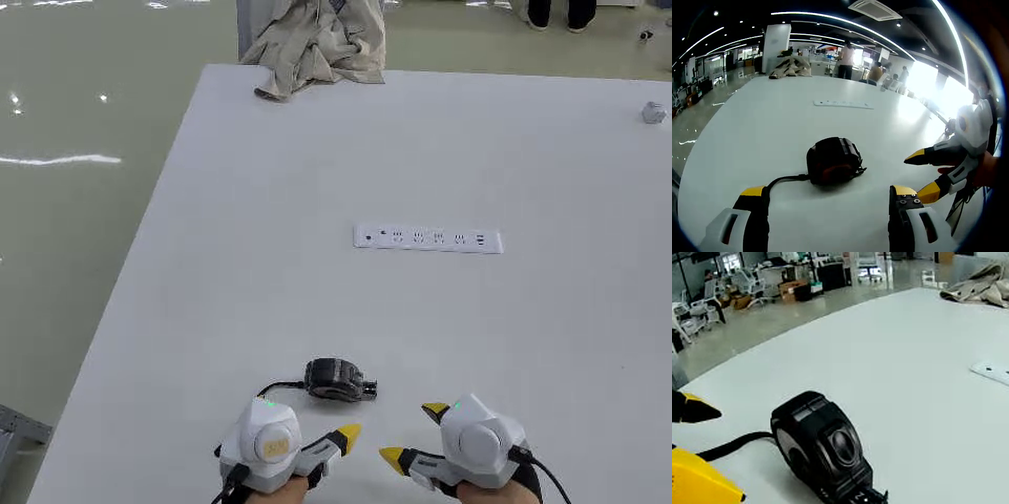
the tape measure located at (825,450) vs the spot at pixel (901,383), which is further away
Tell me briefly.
The spot at pixel (901,383) is more distant.
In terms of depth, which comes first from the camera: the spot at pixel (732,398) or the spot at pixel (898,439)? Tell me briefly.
Looks like the spot at pixel (898,439).
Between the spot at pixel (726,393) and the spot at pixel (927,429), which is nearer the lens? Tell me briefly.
The spot at pixel (927,429) is in front.
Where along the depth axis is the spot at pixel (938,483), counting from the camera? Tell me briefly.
The camera is 217 mm from the spot at pixel (938,483).
